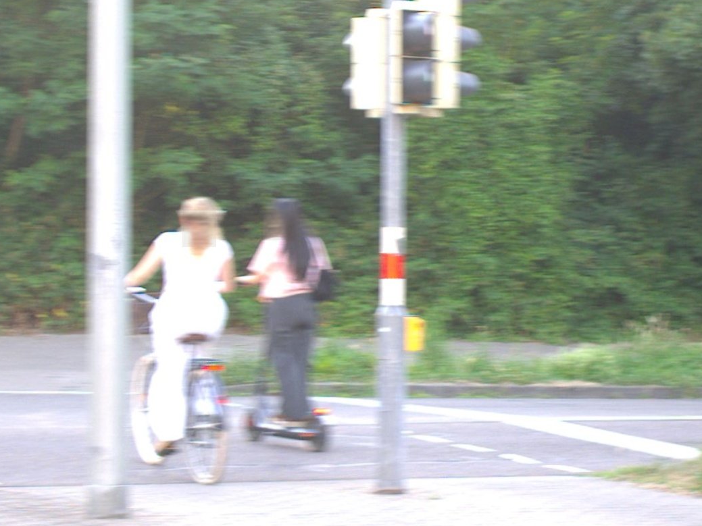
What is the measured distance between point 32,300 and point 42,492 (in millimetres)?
17887

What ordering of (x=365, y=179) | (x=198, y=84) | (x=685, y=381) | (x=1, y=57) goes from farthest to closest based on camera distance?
(x=1, y=57) → (x=365, y=179) → (x=198, y=84) → (x=685, y=381)

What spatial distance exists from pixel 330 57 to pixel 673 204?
18.1 ft

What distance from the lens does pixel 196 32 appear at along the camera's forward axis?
2947cm

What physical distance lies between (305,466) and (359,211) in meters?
17.5

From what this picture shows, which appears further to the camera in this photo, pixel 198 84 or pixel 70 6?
pixel 70 6

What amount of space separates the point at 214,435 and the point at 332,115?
58.8 ft

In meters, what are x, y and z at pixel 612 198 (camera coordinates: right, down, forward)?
(4.06, -1.00, 35.98)

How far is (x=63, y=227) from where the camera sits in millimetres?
31540

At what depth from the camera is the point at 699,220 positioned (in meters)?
36.1

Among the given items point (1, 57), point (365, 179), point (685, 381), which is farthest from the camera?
point (1, 57)

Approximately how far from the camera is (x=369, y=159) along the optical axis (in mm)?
34318

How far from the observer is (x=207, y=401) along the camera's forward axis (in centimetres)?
1415

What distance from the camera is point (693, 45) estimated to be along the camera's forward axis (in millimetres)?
29514

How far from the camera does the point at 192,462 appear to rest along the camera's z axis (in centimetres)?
1435

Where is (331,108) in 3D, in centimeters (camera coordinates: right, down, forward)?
(-27, -212, 3190)

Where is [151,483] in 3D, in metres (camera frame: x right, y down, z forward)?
(-1.22, 1.34, 14.15)

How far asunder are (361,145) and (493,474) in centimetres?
1814

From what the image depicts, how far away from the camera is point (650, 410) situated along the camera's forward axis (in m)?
21.4

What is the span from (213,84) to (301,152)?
219 cm

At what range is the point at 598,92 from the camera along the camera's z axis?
32332mm

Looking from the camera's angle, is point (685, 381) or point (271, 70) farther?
point (271, 70)

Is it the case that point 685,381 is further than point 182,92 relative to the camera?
No
